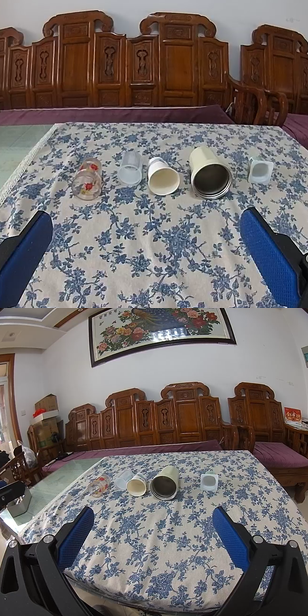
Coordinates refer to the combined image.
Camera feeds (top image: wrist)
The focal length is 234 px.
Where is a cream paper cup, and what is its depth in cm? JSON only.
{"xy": [163, 176], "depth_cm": 52.5}
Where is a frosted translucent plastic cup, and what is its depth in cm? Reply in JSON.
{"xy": [130, 167], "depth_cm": 55.3}
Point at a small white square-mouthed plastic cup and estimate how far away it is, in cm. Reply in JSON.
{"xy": [259, 171], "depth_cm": 56.2}
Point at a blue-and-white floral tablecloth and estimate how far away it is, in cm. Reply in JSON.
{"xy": [147, 285], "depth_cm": 31.8}
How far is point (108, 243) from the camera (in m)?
0.399
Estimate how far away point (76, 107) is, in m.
1.538
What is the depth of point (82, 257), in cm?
36.2
